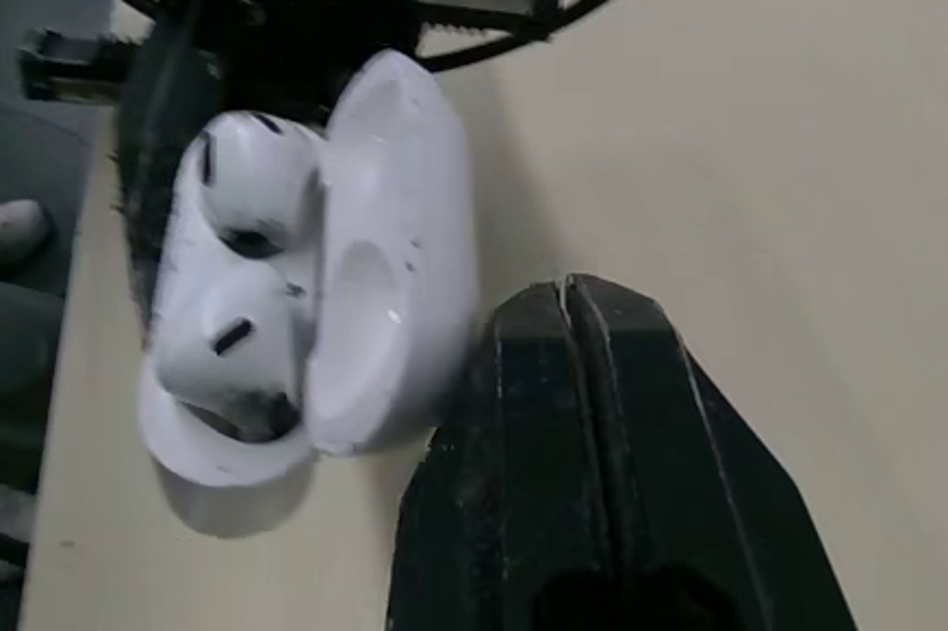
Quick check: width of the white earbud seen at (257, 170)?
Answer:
0.5 inches
